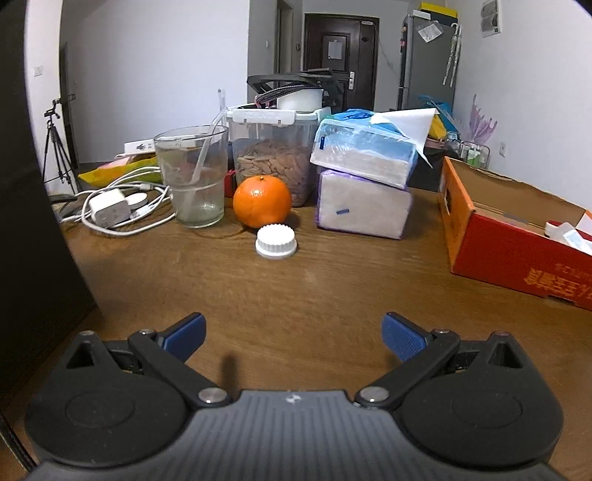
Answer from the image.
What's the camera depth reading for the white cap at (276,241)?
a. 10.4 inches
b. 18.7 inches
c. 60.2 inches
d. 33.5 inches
a
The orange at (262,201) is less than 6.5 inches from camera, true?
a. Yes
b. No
b
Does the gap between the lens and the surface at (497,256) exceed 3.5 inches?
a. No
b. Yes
b
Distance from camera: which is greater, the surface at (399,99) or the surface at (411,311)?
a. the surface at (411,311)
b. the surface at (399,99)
b
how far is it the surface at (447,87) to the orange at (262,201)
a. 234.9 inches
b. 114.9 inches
b
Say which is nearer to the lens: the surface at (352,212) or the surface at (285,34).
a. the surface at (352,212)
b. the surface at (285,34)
a
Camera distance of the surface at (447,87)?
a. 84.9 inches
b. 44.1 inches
a
